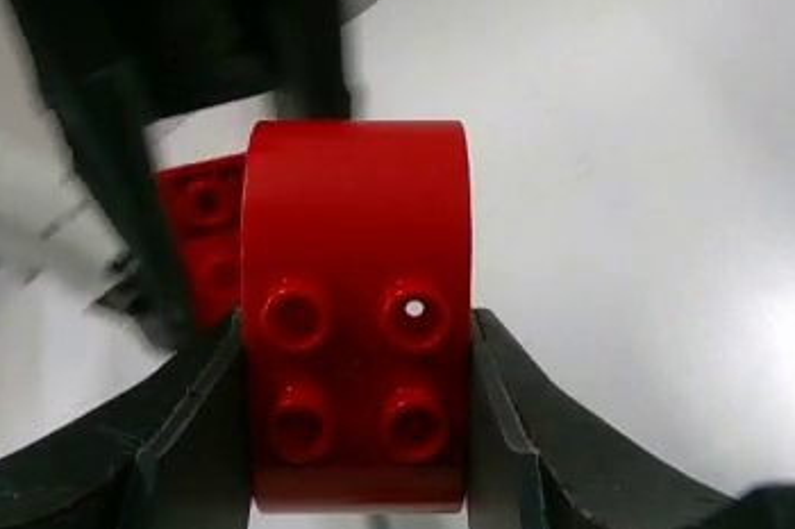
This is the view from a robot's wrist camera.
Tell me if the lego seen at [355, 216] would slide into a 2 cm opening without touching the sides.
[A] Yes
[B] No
[B]
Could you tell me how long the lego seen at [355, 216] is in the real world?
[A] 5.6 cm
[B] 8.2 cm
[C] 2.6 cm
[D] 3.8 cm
[A]
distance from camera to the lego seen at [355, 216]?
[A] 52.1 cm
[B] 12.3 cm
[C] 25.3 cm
[B]
